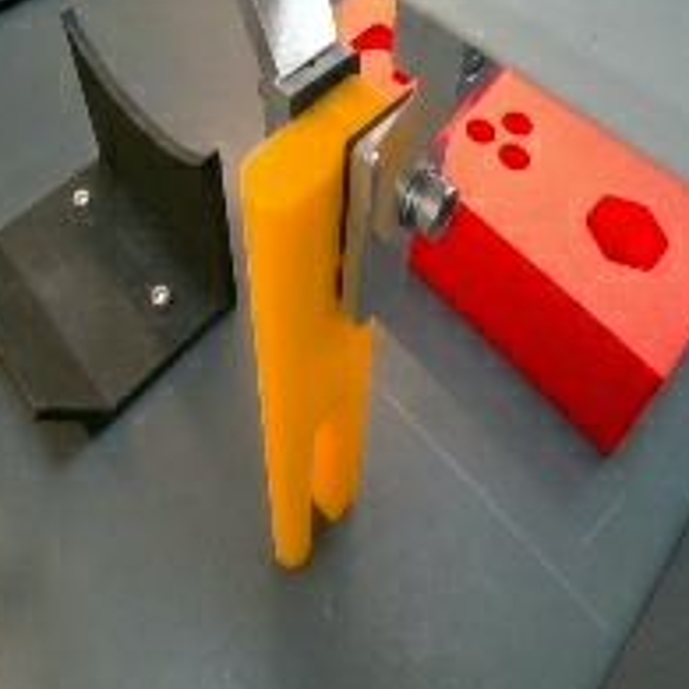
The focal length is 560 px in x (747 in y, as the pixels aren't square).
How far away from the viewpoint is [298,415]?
0.534 ft

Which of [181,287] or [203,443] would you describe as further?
[181,287]

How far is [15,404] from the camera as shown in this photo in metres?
0.256

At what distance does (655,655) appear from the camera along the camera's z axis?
208 mm

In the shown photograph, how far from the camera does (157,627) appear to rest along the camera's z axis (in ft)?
0.704

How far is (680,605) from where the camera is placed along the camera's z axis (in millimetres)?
217

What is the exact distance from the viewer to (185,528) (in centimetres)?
23.4

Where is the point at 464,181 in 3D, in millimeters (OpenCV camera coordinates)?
(56, -57, 268)

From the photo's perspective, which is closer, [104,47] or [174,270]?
[174,270]

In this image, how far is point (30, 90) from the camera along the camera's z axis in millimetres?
364

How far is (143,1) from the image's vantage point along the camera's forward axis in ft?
1.369

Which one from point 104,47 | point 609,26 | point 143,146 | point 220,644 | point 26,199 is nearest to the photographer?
point 609,26

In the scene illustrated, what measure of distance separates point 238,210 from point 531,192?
159 millimetres

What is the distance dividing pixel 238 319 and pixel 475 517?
0.137 meters

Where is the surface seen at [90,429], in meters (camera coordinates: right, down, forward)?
(-0.120, 0.030, 0.253)

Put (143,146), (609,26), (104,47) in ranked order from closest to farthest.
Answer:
1. (609,26)
2. (143,146)
3. (104,47)

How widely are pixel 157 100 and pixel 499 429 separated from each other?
0.881 feet

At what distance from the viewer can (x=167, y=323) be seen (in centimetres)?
27.4

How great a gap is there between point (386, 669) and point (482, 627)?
0.041 meters

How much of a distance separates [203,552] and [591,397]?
18.0 centimetres

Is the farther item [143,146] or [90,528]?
[143,146]

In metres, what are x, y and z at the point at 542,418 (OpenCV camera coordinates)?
(0.094, 0.027, 0.271)

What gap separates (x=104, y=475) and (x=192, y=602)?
0.062 m
